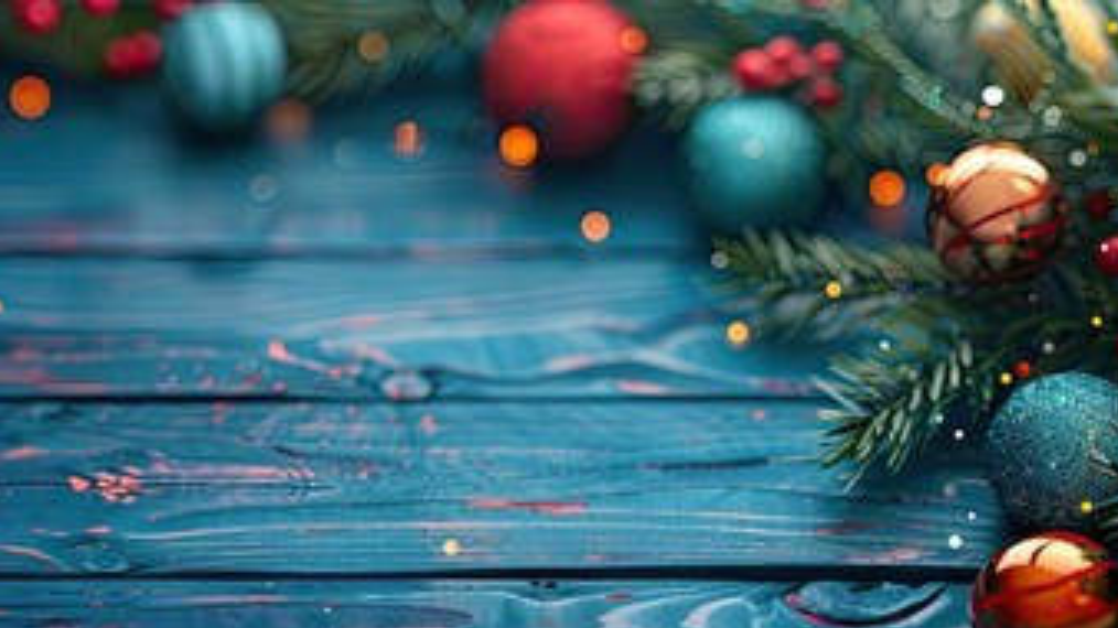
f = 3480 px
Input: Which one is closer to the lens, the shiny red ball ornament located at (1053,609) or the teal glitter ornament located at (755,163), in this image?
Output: The shiny red ball ornament is closer to the camera.
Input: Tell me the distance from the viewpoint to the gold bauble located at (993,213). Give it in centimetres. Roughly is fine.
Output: It's 135 cm away.
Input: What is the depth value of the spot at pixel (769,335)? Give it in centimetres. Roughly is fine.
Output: Close to 143 cm.
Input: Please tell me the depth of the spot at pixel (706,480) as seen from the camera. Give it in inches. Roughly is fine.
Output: The camera is 53 in from the spot at pixel (706,480).
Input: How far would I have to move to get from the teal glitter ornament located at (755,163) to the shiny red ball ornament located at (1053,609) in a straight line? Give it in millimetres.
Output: My estimate is 295 mm.
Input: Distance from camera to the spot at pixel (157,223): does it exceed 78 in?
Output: nope
